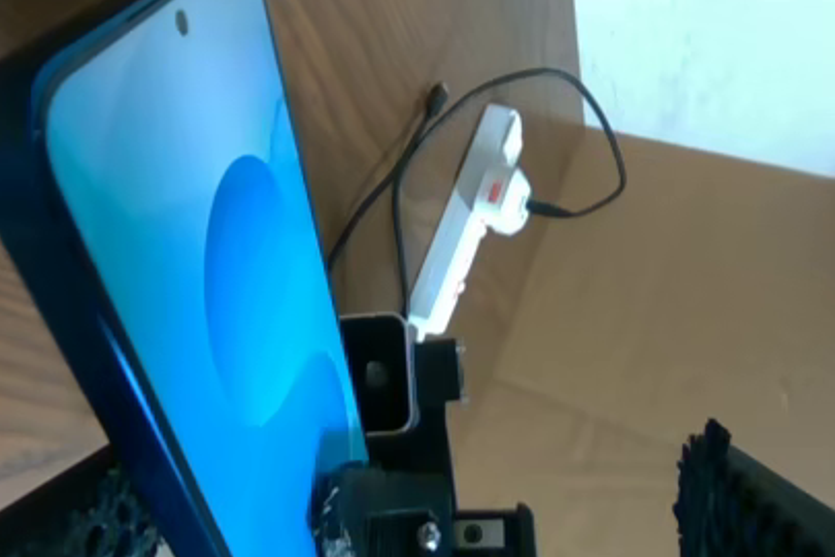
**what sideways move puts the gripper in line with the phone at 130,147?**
3.0 centimeters to the left

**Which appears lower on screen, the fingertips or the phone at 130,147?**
the fingertips

